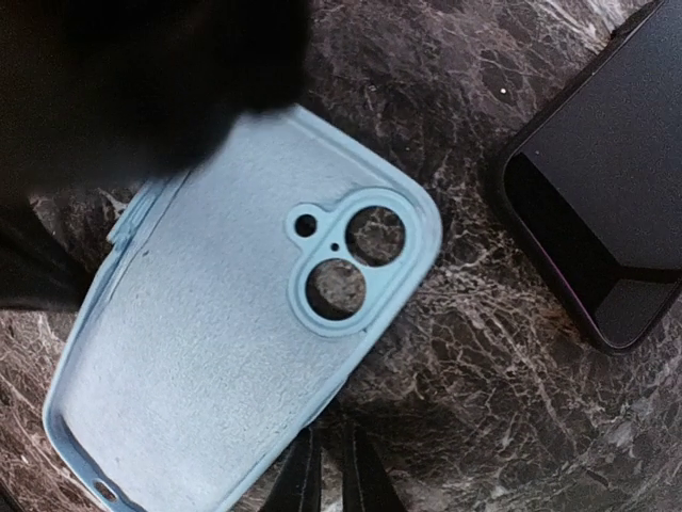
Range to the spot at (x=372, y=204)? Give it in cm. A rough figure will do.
10cm
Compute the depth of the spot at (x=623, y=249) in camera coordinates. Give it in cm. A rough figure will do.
8cm
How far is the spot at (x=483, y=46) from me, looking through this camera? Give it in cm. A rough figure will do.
10cm
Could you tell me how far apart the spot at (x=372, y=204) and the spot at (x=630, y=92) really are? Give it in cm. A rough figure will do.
10cm
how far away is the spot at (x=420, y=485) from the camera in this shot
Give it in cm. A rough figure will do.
10cm
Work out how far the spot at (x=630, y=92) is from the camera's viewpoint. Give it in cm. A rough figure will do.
8cm
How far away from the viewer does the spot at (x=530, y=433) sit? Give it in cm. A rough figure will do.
10cm
